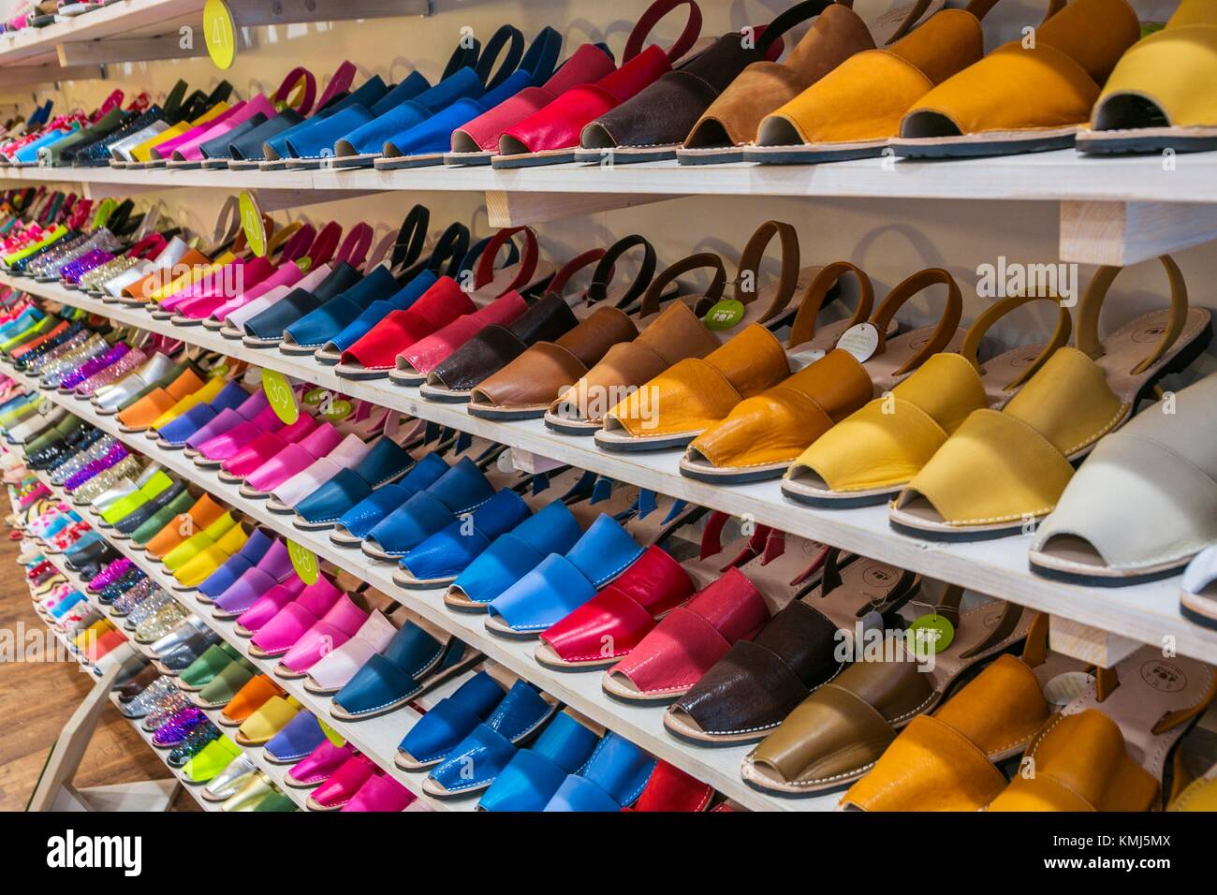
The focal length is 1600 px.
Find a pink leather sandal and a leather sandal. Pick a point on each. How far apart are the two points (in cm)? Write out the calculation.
Pink leather sandal: at (295, 619), depth ≈ 167.9 cm
Leather sandal: at (928, 416), depth ≈ 103.3 cm
Difference across the image ≈ 57.2 cm
Depth difference = 167.9 - 103.3 = 64.6 cm
Distance = √(difference across the image² + depth difference²) = √(57.2² + 64.6²) = 86.3 cm
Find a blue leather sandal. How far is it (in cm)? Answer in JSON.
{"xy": [563, 581], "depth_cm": 129.3}
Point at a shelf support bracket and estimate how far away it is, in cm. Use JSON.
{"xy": [556, 205], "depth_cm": 122.4}
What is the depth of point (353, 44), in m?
1.739
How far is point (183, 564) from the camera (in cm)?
191.3
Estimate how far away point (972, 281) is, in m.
1.163
